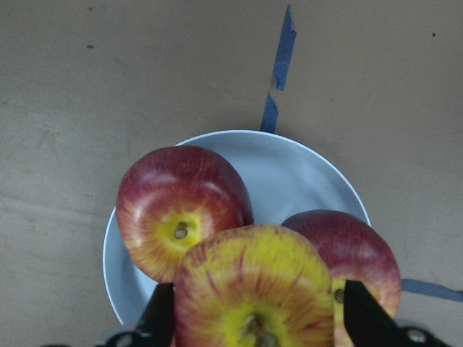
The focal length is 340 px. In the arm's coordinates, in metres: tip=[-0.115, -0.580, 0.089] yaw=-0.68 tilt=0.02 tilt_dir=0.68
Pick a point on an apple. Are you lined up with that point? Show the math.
Apple: at (253, 279)
Spot straight below the gripper: (257, 294)
Error right in the picture ≈ -0.004 m
Error up in the picture ≈ 0.024 m
Picture right, in the arm's axes = (cos(yaw), sin(yaw)) = (cos(-0.68), sin(-0.68)) = (0.778, -0.629)
Picture up, in the arm's axes = (-sin(yaw), cos(yaw)) = (0.629, 0.778)
Move = error right × picture right + error up × picture up = -0.004 × (0.778, -0.629) + 0.024 × (0.629, 0.778) = (0.012, 0.021) m
Goal = tip + move = (-0.115, -0.580) + (0.012, 0.021) = (-0.103, -0.559) m
Length of the move = √(0.012² + 0.021²) = 0.024 m
Lined up (within 0.02 m)? 0.024 ≥ 0.02, so no
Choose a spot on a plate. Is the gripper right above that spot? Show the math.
Plate: at (289, 170)
Spot straight below the gripper: (257, 294)
Error right in the picture ≈ 0.028 m
Error up in the picture ≈ 0.053 m
Picture right, in the arm's axes = (cos(yaw), sin(yaw)) = (cos(-0.68), sin(-0.68)) = (0.778, -0.629)
Picture up, in the arm's axes = (-sin(yaw), cos(yaw)) = (0.629, 0.778)
Move = error right × picture right + error up × picture up = 0.028 × (0.778, -0.629) + 0.053 × (0.629, 0.778) = (0.055, 0.024) m
Goal = tip + move = (-0.115, -0.580) + (0.055, 0.024) = (-0.060, -0.556) m
Length of the move = √(0.055² + 0.024²) = 0.060 m
Lined up (within 0.02 m)? 0.060 ≥ 0.02, so no
